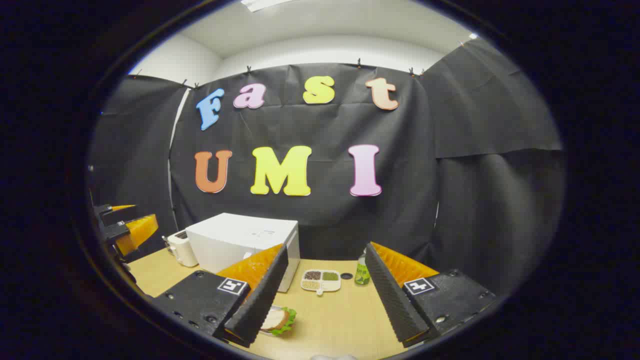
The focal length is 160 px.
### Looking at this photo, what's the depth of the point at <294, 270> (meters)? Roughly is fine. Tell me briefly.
0.59 m, roughly.

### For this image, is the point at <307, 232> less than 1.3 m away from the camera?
yes

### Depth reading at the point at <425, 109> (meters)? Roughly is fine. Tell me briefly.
That's 0.71 m.

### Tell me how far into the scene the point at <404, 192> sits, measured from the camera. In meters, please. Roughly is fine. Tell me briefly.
It's roughly 0.77 m from the lens.

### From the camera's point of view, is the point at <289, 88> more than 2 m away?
no

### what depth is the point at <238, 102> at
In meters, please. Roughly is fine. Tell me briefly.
About 0.84 m from the camera.

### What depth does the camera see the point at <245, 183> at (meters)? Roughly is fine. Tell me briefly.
About 0.88 m from the camera.

